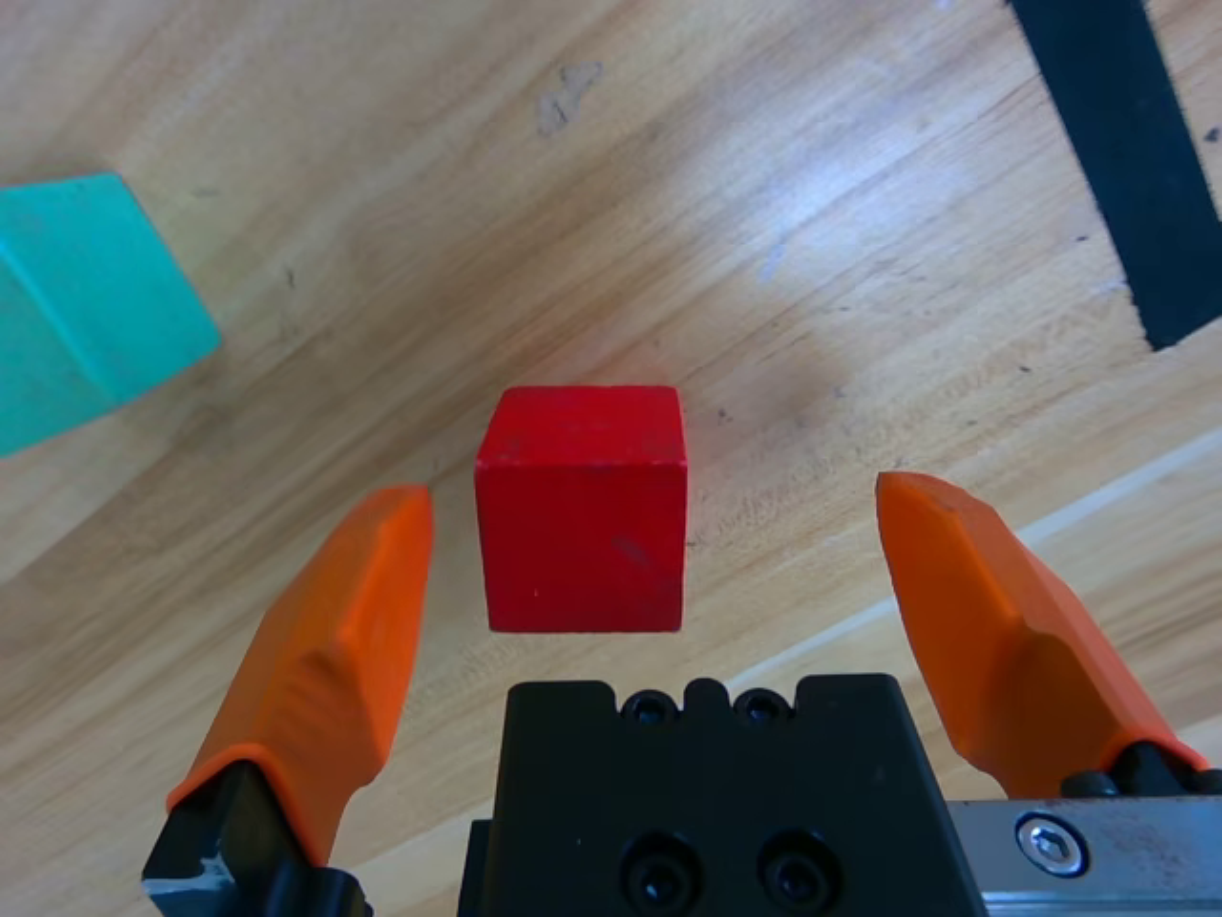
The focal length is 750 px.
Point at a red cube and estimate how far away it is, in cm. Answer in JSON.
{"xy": [583, 505], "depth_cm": 14.1}
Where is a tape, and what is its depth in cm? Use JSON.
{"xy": [1127, 155], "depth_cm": 14.9}
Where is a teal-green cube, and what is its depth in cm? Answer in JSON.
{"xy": [86, 308], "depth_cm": 13.6}
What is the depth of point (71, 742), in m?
0.229
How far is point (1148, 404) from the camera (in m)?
0.172
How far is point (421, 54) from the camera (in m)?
0.144
